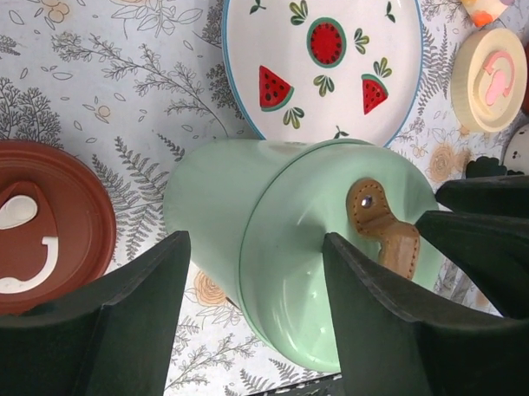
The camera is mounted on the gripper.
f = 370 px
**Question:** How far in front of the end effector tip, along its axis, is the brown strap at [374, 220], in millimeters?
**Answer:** 7mm

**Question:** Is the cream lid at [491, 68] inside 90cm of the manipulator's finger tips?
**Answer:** Yep

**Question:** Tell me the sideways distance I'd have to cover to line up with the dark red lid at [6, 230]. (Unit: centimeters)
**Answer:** Left: 14.8cm

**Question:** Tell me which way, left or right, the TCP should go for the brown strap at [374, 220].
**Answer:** Right

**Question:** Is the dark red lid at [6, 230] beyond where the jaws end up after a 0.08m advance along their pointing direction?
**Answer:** Nope

